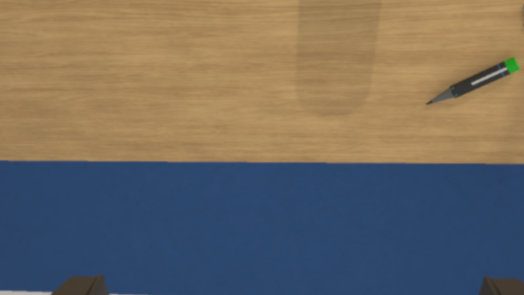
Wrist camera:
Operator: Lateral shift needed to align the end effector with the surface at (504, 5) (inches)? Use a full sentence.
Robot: The horizontal offset in the image from the tool tip to the surface at (504, 5) is 8.6 inches to the right.
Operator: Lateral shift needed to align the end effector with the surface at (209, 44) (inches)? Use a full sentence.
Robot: The horizontal offset in the image from the tool tip to the surface at (209, 44) is 3.6 inches to the left.
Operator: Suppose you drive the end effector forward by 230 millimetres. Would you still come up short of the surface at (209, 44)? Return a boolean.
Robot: True
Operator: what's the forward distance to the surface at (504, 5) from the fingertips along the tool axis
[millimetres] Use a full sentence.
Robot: Projected onto the approach axis, the distance from the fingertips to the surface at (504, 5) comes to 363 millimetres.
